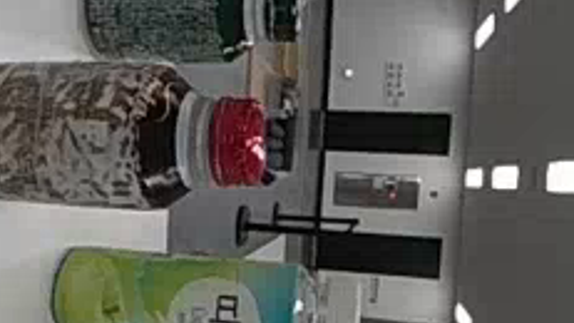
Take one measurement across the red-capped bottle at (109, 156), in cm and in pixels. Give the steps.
Physical size ≈ 6.1 cm
Opposite edges: (109, 63), (109, 207)
Size in pixels = 207 - 63 = 144 px
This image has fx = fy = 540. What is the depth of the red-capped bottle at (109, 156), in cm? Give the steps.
Depth = focal length · physical size / size in pixels = 540 · 6.1 / 144 = 22.9 cm
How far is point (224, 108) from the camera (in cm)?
22.8
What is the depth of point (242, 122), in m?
0.23
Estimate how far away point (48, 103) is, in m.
0.22
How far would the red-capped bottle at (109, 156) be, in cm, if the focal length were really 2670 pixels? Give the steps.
Depth = focal length · physical size / size in pixels = 2670 · 6.1 / 144 = 113.1 cm
